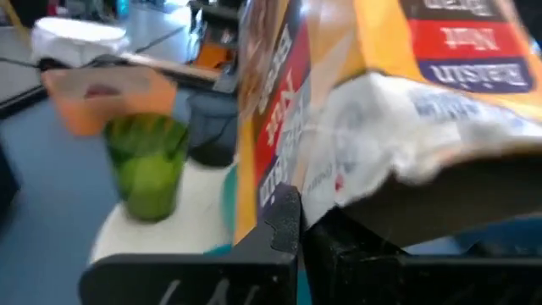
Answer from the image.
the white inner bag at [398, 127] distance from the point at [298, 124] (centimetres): 5.2
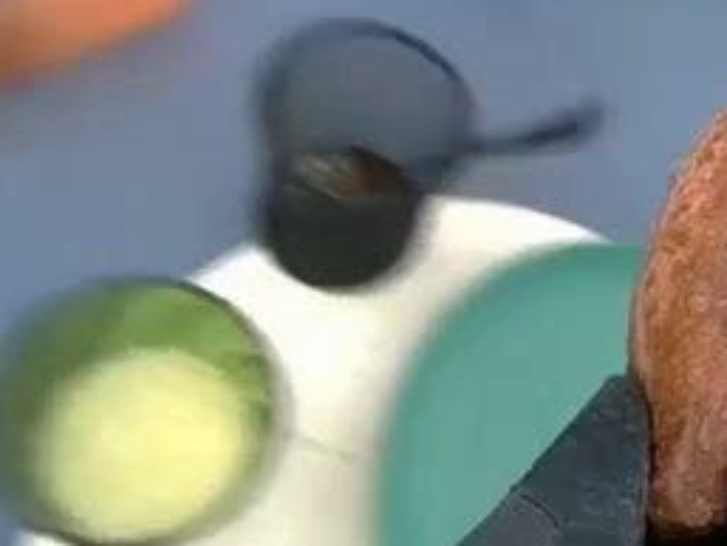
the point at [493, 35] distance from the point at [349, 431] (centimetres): 24.1
